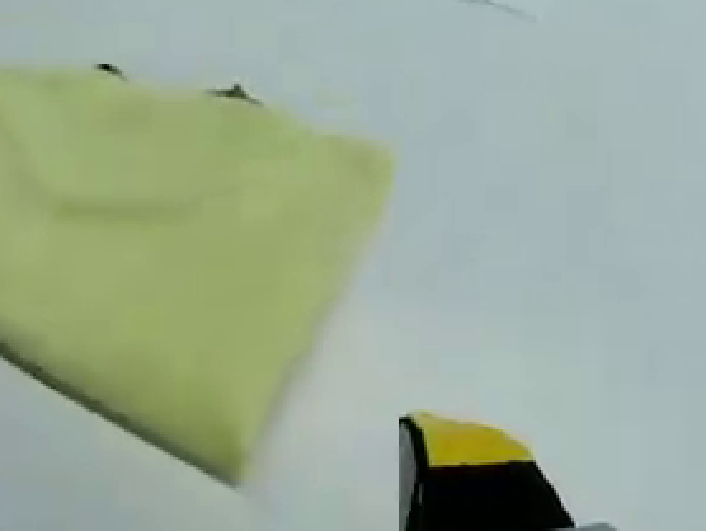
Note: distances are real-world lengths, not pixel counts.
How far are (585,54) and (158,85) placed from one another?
0.368 m

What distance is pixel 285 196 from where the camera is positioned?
0.303m

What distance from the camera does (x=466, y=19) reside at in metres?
0.443

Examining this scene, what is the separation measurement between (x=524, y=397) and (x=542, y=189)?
138 millimetres

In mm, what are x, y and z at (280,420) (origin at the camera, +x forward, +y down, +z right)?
(238, 71, -30)

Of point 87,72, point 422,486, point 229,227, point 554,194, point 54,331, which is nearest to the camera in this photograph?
point 422,486

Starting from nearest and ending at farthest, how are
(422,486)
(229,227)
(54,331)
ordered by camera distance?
(422,486) → (54,331) → (229,227)

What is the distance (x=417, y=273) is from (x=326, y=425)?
9.5 cm

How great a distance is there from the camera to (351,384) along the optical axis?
0.821 feet

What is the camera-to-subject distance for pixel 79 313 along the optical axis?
25.2cm

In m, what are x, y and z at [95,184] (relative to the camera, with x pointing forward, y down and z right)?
(0.303, -0.049, -0.158)

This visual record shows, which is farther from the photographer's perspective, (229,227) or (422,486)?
(229,227)

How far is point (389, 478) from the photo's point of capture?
22.6cm

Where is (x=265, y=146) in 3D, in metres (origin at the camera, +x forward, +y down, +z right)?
(0.322, -0.073, -0.053)

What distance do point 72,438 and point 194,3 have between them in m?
0.402

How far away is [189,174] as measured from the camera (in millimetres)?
311

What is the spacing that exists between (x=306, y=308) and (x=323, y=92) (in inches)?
6.99

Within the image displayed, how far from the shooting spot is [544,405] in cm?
24.8

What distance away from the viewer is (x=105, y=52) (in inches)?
15.69

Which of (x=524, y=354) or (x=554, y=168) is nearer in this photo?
(x=524, y=354)

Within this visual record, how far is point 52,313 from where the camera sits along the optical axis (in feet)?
0.822

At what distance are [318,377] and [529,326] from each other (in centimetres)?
11.2
